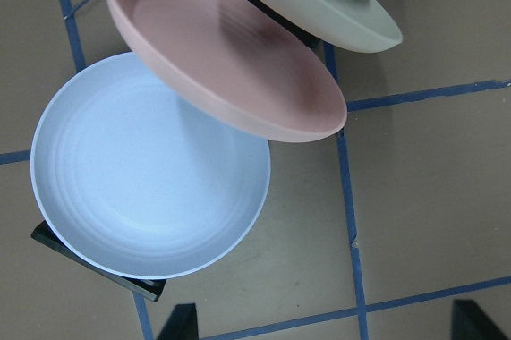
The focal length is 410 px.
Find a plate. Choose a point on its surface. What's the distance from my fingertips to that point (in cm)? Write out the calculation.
Where the fingertips would meet: pixel (321, 312), depth ≈ 16.0 cm
Plate: pixel (148, 186), depth ≈ 39.2 cm
Ahead = object depth - fingertip depth = 39.2 - 16.0 = 23.2 cm
Right of the fingertips ≈ -14.5 cm
Down from the fingertips ≈ -3.6 cm
Distance = sqrt(ahead^2 + right^2 + down^2) = sqrt(23.2^2 + (-14.5)^2 + (-3.6)^2) = 27.6 cm
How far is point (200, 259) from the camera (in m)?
0.38
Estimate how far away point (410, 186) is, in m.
0.47
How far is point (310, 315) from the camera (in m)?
0.48
